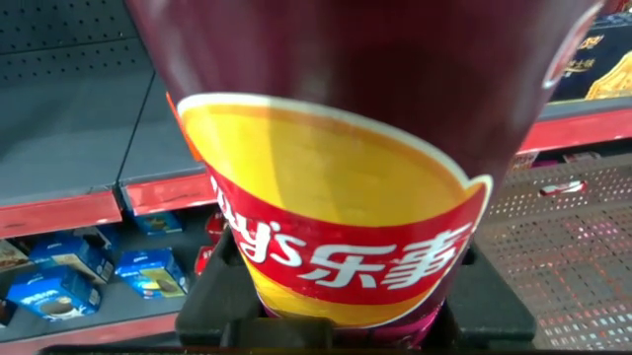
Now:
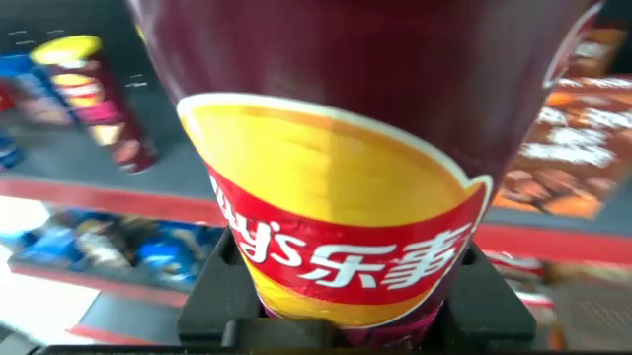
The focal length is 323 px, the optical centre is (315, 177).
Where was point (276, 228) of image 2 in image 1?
on the gripper
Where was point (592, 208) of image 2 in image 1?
hidden
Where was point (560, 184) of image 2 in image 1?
hidden
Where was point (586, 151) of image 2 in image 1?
hidden
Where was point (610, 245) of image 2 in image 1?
hidden
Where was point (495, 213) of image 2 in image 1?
hidden
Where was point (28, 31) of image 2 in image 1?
out of view
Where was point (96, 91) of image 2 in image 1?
out of view
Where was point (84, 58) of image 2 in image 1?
out of view
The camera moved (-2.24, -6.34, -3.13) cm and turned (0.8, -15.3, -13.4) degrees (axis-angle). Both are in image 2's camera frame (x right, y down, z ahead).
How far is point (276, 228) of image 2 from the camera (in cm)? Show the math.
Match in image 1: it moves with the camera, so can't triangulate
Depth by eye ≈ 5.5 cm
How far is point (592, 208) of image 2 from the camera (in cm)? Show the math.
Match in image 1: hidden, so can't triangulate
Depth by eye ≈ 38.1 cm
